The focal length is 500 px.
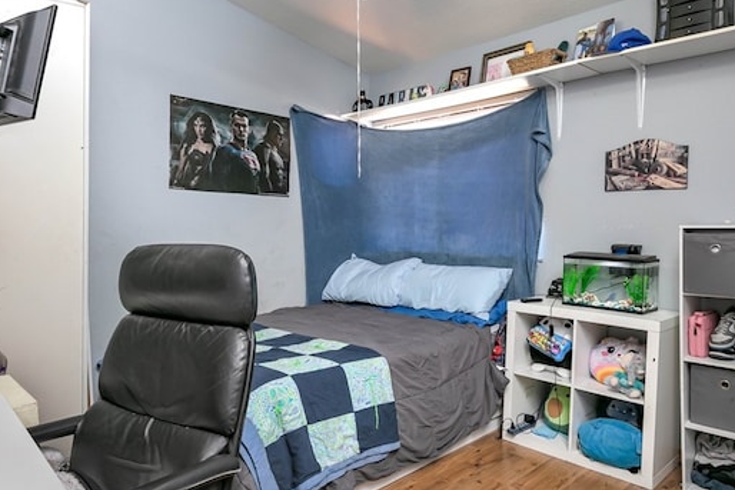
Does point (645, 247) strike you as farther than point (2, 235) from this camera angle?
Yes

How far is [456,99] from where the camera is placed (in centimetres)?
328

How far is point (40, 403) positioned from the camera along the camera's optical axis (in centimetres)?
209

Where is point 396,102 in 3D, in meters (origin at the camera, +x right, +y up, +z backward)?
(0.23, 1.11, -3.84)

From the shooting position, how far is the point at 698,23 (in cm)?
229

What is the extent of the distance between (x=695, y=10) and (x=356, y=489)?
2690 mm

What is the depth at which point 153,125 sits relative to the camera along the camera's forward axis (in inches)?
115

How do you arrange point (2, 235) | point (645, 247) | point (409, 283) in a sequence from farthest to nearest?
point (409, 283), point (645, 247), point (2, 235)

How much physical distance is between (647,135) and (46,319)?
3.04 m

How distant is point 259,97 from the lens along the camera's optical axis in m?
3.43

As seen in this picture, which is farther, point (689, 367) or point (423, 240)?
point (423, 240)

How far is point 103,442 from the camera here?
4.72 ft

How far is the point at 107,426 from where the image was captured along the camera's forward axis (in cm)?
145

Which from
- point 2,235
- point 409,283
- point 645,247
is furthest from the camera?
point 409,283

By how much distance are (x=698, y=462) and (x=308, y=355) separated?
185 cm

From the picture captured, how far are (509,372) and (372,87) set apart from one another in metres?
2.59

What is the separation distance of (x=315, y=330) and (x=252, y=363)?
1.43 m

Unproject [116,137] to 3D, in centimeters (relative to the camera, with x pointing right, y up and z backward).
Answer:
(-138, 59, -277)

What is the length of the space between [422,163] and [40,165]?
2.35 m

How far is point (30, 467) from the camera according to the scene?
0.86 meters

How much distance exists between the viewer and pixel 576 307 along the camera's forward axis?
2.60 meters

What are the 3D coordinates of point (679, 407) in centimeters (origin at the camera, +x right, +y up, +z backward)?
(156, -81, -246)
